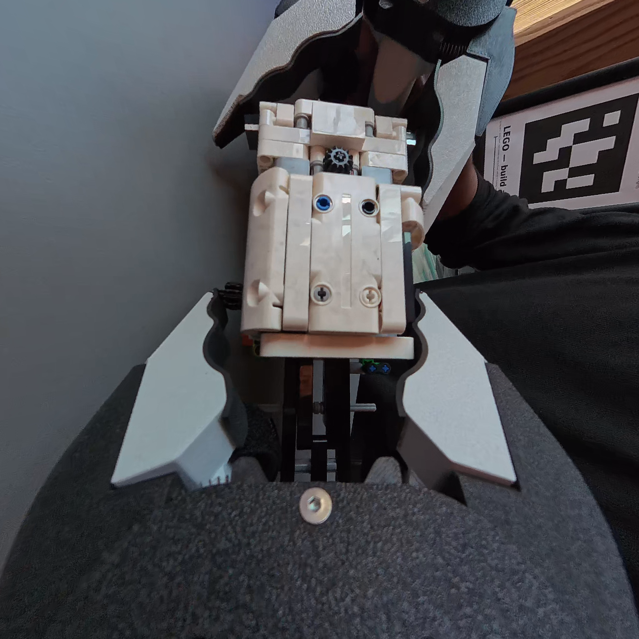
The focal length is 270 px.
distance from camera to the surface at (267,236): 3.5 inches
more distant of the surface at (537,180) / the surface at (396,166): the surface at (537,180)
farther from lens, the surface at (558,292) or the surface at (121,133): the surface at (558,292)
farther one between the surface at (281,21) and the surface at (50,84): the surface at (281,21)
